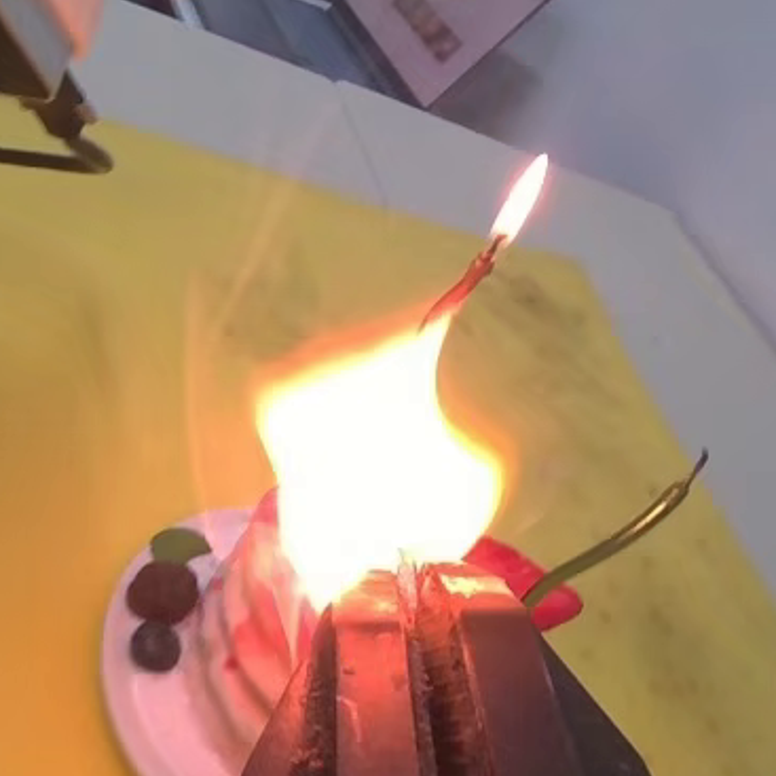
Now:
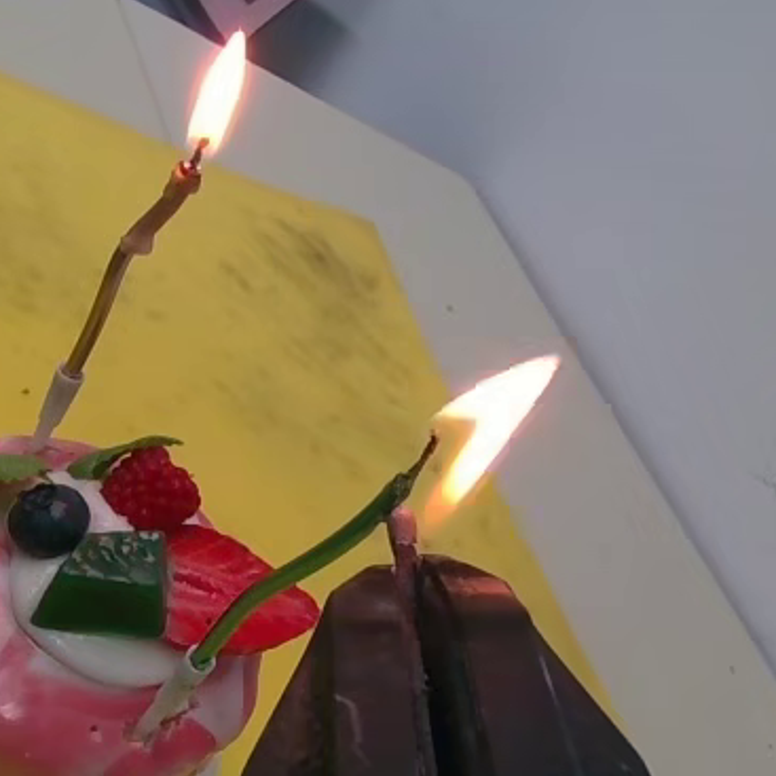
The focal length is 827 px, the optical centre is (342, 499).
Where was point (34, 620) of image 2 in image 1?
hidden
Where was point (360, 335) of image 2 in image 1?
[573, 369]
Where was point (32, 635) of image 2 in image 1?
hidden
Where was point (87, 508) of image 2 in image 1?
hidden
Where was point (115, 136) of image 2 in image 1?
[347, 208]
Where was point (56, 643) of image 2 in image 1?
hidden
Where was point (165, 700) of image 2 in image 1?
hidden
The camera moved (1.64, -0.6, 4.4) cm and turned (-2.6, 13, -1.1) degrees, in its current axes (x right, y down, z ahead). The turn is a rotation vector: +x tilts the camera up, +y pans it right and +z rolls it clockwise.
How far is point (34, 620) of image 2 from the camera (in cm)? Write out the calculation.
Same point in image 1: hidden, so can't triangulate
Depth by eye ≈ 14.5 cm
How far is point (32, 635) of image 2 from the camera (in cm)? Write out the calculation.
Same point in image 1: hidden, so can't triangulate
Depth by eye ≈ 14.5 cm
